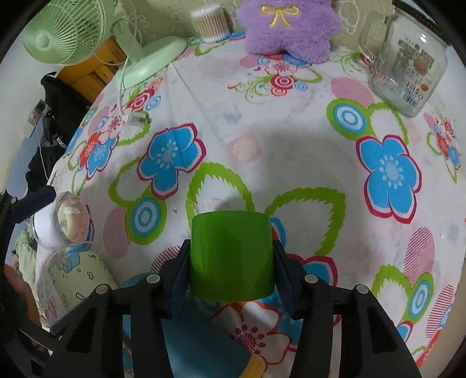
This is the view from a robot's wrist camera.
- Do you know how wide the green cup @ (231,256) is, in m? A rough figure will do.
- About 0.05 metres across.
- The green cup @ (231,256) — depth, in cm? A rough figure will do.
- Close to 8 centimetres.
